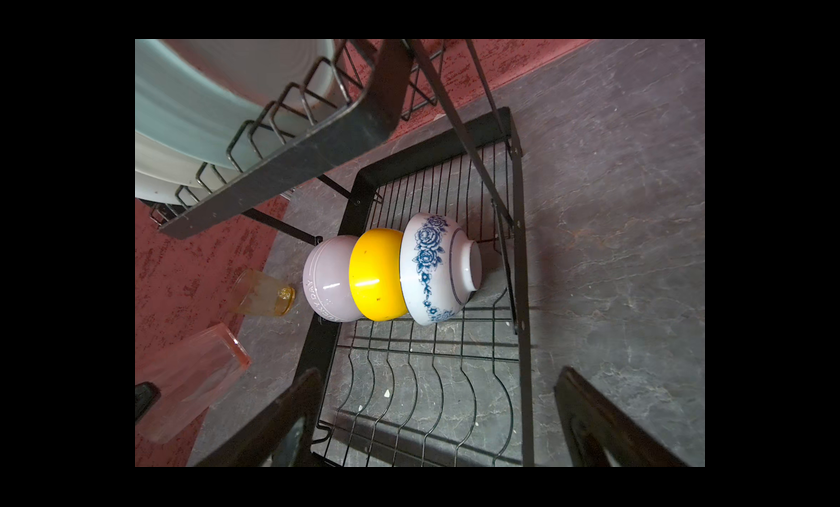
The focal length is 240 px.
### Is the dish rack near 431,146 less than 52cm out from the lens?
yes

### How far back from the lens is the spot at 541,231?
Close to 28.1cm.

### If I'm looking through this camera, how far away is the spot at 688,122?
That's 23.1cm.

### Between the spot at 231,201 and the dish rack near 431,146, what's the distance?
About 27.8cm.

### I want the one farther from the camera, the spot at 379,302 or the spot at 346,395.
The more distant is the spot at 346,395.

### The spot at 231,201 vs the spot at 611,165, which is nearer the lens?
Pretty sure it's the spot at 231,201.

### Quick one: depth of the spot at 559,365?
That's 22.4cm.

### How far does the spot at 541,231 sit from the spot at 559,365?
Somewhere around 13.9cm.

